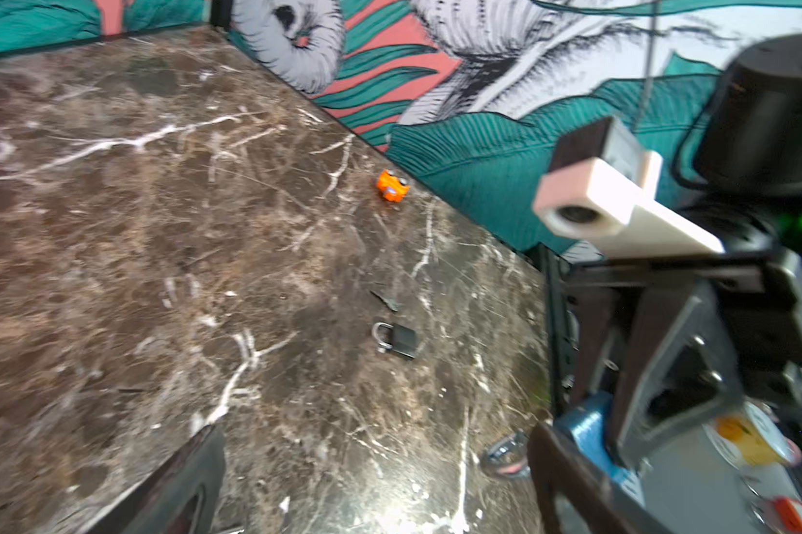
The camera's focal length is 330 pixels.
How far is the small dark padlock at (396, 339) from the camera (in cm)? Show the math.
Actual size ≈ 5.2 cm
Opposite edges: (371, 331), (418, 346)
Size in pixels = √((418 - 371)² + (346 - 331)²) = 49 px
Distance from the camera = focal length · actual size / size in pixels = 330 · 5.2 / 49 = 35.0 cm
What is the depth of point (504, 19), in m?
0.474
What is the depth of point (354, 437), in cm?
27.9
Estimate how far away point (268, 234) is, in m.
0.360
